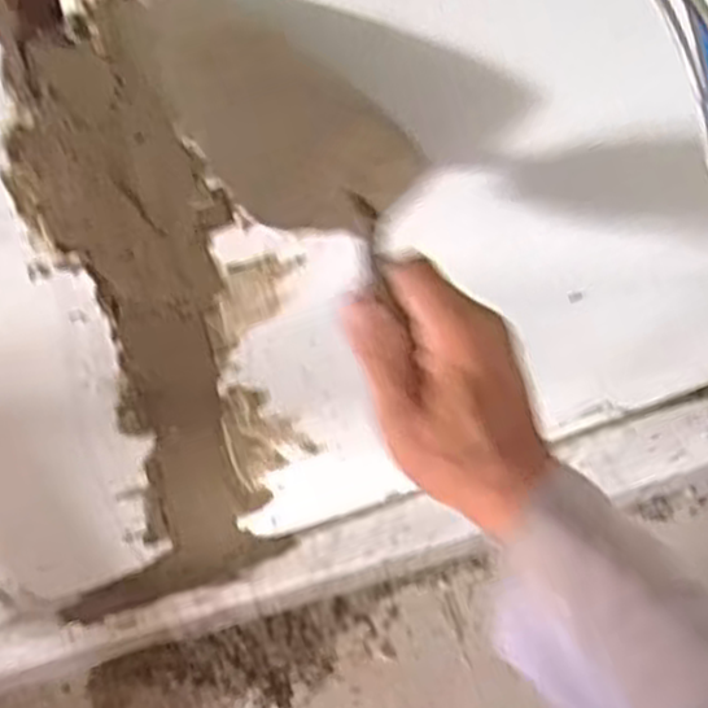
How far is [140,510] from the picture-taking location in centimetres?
86.2

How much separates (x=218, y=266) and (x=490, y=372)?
166 mm

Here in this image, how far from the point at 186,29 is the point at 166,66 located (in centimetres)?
2.4

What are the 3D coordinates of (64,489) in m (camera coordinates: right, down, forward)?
(-0.220, 0.102, 0.775)

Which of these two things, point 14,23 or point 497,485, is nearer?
point 14,23

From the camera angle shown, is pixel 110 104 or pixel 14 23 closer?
pixel 14 23

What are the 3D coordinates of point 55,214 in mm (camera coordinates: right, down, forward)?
(-135, -63, 450)

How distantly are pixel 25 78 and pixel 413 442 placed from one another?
0.716ft

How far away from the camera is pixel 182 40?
36.7 cm

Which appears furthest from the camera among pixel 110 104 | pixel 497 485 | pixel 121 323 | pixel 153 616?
pixel 153 616

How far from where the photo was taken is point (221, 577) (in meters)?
1.10

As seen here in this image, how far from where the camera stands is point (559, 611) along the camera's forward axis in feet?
1.46

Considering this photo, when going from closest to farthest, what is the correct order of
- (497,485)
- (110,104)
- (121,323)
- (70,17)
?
(70,17) < (110,104) < (497,485) < (121,323)

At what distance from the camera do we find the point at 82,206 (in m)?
0.45

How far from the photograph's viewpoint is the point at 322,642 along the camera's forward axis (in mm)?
1327

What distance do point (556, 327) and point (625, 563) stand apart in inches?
20.47

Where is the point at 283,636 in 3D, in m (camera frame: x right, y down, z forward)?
(-0.090, 0.358, 1.322)

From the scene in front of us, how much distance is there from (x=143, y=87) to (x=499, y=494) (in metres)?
0.23

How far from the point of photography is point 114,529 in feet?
2.83

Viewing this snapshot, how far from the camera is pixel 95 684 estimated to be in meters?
1.29

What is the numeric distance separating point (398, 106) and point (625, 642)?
235mm

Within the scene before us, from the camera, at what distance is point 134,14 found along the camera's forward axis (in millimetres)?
354

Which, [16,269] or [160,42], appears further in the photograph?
[16,269]
